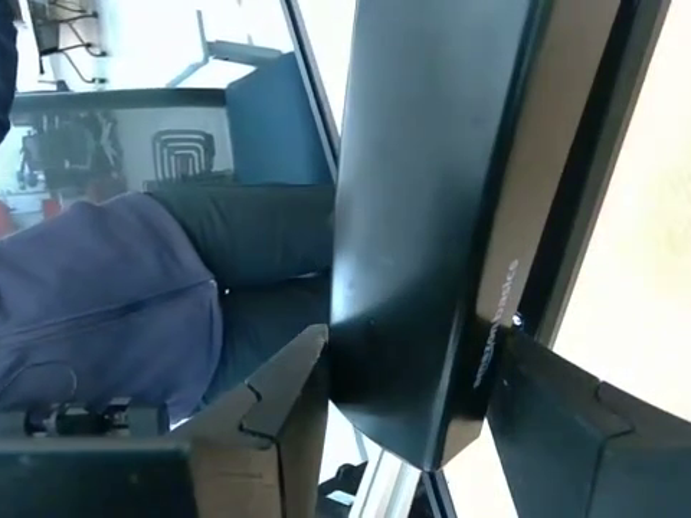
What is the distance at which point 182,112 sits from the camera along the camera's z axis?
119.9 centimetres

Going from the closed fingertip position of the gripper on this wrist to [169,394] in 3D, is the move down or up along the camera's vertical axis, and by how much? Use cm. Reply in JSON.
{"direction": "down", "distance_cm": 14.6}

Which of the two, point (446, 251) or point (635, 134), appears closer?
point (446, 251)

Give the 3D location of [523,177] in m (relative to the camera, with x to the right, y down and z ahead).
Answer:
(0.026, -0.012, 0.068)

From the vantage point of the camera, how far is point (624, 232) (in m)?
0.134

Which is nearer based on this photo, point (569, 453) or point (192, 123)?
point (569, 453)

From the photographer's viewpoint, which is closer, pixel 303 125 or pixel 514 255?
pixel 514 255

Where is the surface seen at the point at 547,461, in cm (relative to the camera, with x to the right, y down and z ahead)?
(3.2, 3.2, 7.1)

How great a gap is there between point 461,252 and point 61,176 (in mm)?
1258

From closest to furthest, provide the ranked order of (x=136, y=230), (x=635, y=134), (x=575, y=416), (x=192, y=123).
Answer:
1. (x=575, y=416)
2. (x=635, y=134)
3. (x=136, y=230)
4. (x=192, y=123)

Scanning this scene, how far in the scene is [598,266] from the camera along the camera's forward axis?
0.468 ft

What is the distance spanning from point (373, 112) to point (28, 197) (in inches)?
49.13

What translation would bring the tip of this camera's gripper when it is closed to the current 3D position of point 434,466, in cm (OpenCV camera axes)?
(0.3, 2.0, -2.2)

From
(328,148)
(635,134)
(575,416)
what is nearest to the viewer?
(575,416)

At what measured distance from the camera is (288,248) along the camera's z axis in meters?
0.669

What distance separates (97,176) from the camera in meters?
1.139

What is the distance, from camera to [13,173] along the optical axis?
1063 mm

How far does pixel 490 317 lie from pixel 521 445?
2.4 centimetres

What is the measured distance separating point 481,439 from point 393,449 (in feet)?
0.442

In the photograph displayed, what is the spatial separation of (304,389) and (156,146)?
124.4cm

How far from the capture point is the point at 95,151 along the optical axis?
3.721ft

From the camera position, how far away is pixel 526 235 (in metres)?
0.075

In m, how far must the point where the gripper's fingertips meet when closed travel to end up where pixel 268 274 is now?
0.567

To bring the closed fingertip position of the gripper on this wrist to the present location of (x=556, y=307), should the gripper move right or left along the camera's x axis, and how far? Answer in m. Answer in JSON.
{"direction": "right", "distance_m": 0.033}

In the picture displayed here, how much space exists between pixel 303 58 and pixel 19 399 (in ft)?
1.555

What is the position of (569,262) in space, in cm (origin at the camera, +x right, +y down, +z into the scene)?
(4.7, 0.1, 9.5)

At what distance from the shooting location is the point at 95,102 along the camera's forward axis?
1.120 metres
